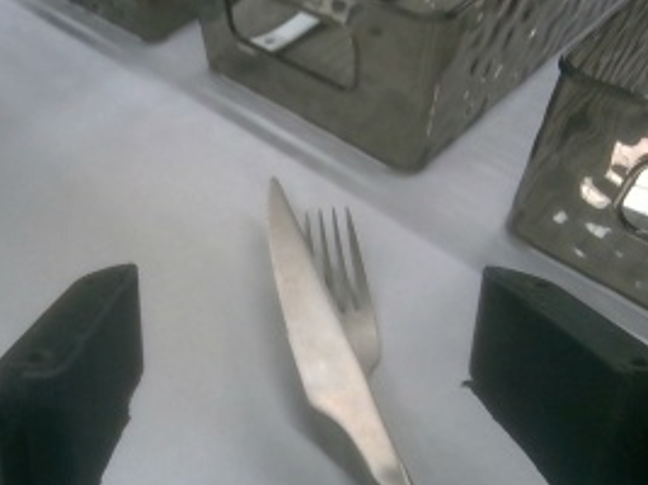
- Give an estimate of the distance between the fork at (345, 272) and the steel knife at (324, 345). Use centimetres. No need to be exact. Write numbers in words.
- Five centimetres.
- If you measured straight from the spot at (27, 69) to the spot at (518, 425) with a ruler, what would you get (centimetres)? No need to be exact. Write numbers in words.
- Thirty-five centimetres.
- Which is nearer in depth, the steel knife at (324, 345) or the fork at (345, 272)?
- The steel knife.
